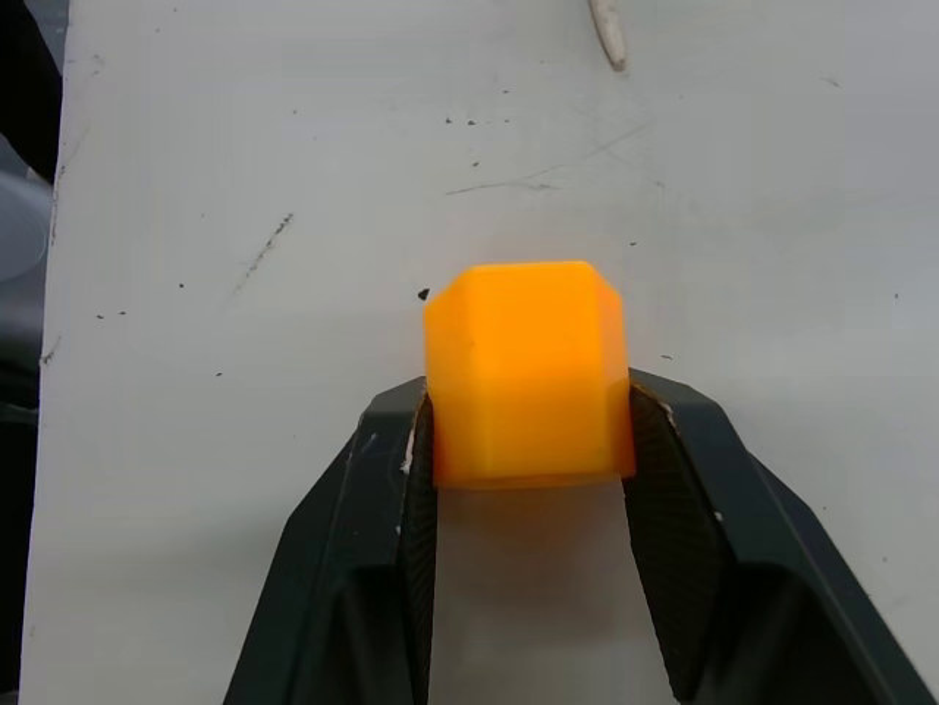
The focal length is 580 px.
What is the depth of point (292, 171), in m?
0.12
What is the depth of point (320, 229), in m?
0.11
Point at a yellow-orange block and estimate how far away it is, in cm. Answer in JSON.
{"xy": [523, 338], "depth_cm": 8.1}
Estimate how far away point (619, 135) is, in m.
0.12
